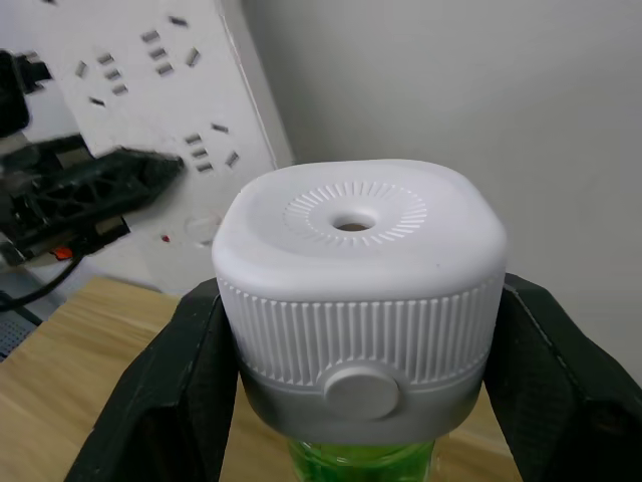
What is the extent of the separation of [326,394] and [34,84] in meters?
0.22

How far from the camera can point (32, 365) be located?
0.49 metres

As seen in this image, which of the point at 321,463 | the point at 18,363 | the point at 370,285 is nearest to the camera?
the point at 370,285

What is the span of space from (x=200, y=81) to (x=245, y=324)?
130 millimetres

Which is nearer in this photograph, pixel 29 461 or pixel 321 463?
pixel 321 463

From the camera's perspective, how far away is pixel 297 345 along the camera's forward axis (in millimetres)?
66

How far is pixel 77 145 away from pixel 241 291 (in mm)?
165

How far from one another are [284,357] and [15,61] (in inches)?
8.41

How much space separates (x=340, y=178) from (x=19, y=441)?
19.37 inches

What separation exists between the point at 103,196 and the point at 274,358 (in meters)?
0.14

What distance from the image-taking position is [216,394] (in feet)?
0.23

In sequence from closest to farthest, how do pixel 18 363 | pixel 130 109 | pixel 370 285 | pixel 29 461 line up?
pixel 370 285 → pixel 130 109 → pixel 29 461 → pixel 18 363

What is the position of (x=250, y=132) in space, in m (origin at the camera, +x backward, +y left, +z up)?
(-0.166, 0.030, 0.047)

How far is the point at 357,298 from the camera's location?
0.06 meters

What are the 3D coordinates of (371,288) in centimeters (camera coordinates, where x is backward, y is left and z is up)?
(-6.1, -0.8, -0.7)

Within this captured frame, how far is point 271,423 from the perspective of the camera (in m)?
0.08

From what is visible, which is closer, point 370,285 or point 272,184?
point 370,285

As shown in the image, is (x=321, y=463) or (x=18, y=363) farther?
(x=18, y=363)

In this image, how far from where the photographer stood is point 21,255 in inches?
6.52

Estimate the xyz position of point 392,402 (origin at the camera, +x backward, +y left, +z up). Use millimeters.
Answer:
(-67, -12, -27)

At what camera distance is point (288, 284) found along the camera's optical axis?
2.44 inches

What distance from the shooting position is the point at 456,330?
0.213 feet

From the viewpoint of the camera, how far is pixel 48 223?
6.50 inches
